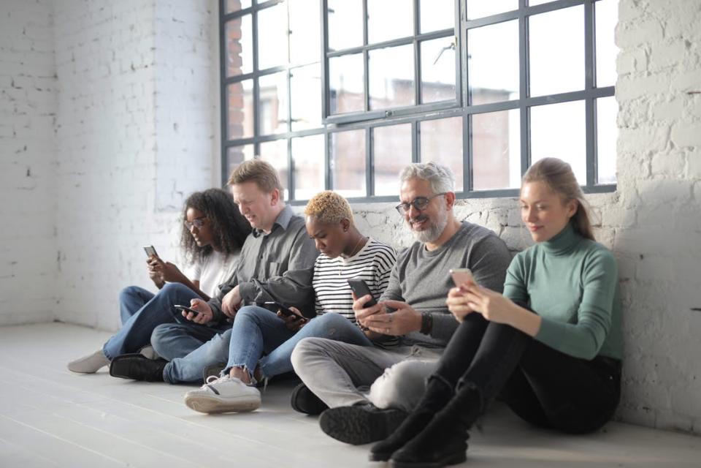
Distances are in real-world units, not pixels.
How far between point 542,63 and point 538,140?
1.19ft

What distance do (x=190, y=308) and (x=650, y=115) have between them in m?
2.37

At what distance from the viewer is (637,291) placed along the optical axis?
3.30 metres

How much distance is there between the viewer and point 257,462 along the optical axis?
2871 millimetres

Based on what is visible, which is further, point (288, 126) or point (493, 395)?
point (288, 126)

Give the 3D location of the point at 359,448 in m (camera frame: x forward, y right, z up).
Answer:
(3.01, 0.03, -0.75)

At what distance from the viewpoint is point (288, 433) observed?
3271mm

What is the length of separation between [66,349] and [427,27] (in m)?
3.12

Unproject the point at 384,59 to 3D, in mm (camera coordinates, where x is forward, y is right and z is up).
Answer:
(4898, 194, 996)

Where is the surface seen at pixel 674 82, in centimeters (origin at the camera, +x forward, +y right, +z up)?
(317, 120, 56)

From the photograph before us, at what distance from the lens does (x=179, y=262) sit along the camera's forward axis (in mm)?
5824

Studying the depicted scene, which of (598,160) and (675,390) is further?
(598,160)

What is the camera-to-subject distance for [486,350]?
2.72m

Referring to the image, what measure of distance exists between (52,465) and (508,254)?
1.90m

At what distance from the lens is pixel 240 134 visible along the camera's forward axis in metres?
6.12

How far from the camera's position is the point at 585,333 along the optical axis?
2.81 meters

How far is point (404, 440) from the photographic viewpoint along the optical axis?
8.88 feet

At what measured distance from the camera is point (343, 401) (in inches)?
127

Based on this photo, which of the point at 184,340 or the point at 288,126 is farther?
the point at 288,126

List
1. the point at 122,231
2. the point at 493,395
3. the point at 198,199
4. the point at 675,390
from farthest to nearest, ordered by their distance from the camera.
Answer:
the point at 122,231
the point at 198,199
the point at 675,390
the point at 493,395

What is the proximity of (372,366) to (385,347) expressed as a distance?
19 cm

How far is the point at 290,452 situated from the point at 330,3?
3.18 m

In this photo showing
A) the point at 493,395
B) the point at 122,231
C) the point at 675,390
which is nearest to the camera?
the point at 493,395
